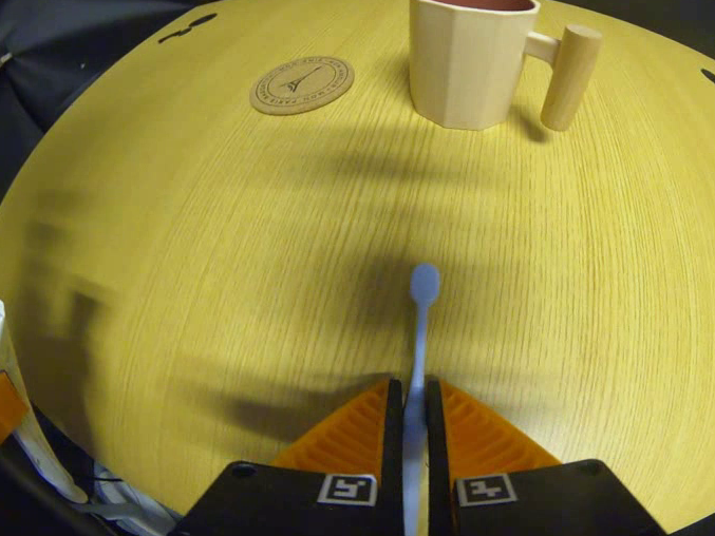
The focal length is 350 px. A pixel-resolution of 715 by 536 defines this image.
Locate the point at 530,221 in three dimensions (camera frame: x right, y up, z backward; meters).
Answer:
(0.093, 0.028, -0.164)

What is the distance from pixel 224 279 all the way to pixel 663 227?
0.876 feet

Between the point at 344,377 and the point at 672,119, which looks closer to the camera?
the point at 344,377

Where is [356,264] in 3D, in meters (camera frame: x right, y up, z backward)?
(-0.001, 0.002, -0.170)

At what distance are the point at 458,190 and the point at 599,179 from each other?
0.313ft

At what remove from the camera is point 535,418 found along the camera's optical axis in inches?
4.97

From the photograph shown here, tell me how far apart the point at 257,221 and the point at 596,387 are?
0.684 ft

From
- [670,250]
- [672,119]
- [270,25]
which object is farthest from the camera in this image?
[270,25]

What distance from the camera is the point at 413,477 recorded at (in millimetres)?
110

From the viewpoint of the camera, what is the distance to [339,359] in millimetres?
154

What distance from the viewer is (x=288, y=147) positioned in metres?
0.210

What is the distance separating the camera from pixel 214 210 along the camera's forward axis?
0.652 ft

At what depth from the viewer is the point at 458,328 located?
0.149m

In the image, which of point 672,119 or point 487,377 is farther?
point 672,119

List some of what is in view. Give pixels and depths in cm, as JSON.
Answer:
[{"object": "pale blue toothbrush", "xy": [420, 314], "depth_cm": 15.1}, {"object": "wooden table", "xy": [642, 274], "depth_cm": 13.9}, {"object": "round brown coaster", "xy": [301, 84], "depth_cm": 23.7}, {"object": "beige cup", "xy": [471, 63], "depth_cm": 14.5}]

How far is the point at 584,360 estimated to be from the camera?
13.1cm

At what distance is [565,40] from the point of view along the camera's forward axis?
10.7cm

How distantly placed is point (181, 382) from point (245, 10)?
0.564 meters
